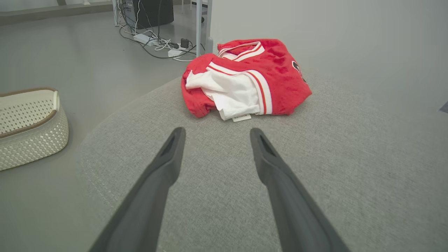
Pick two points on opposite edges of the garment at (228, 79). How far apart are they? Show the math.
True span: about 17.8 cm
Edges: (181, 84), (301, 73)
Span in pixels = sqrt((301 - 181)^2 + (84 - 73)^2) = 121 px
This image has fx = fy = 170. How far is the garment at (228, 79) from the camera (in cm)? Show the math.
Distance = focal length * true span / span in pixels = 170 * 17.8 / 121 = 25.0 cm
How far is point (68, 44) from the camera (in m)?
1.407
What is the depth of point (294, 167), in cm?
18.0
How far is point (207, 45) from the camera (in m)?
0.972
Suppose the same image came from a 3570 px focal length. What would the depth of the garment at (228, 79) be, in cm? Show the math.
Distance = focal length * true span / span in pixels = 3570 * 17.8 / 121 = 525.2 cm
